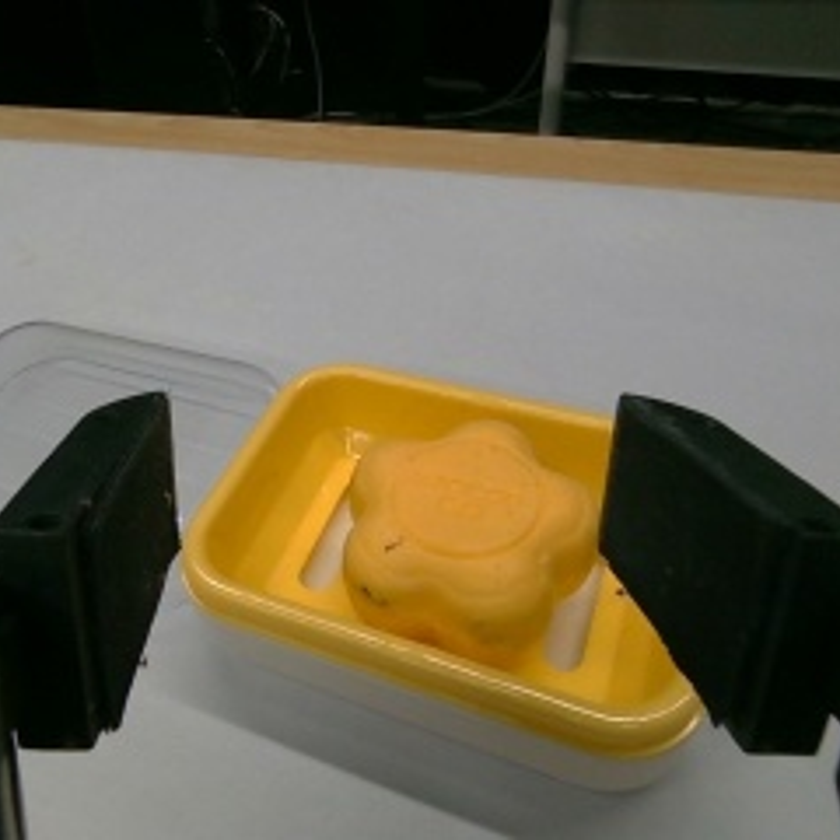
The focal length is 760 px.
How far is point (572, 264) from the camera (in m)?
0.328
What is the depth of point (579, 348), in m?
0.289
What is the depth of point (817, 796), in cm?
17.3
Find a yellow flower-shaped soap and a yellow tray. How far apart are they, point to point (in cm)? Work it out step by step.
Yellow flower-shaped soap: pixel (470, 551), depth ≈ 17.5 cm
Yellow tray: pixel (617, 708), depth ≈ 15.6 cm
Gap in the image plane ≈ 4.0 cm
Depth gap = 17.5 − 15.6 = 1.9 cm
Straight-line distance = √(gap in the image plane² + depth gap²) = √(4.0² + 1.9²) = 4.4 cm
